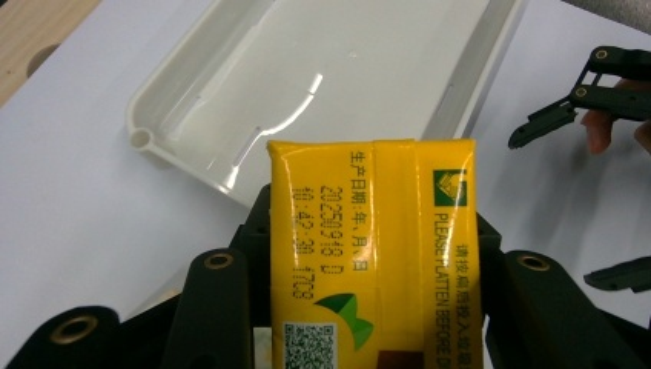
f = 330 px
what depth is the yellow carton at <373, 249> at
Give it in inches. About 2.6 inches
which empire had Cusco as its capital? The Inca Empire
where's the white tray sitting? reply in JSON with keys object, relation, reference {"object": "white tray", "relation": "on", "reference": "white surface"}
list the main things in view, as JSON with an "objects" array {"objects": ["yellow carton", "white tray", "black gripper jaws", "second black gripper", "person's fingers", "white table surface"]}
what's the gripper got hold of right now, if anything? It's holding a yellow drink carton between its black jaws.
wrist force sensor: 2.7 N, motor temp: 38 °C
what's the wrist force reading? The wrist force sensor reads 2.7 N.
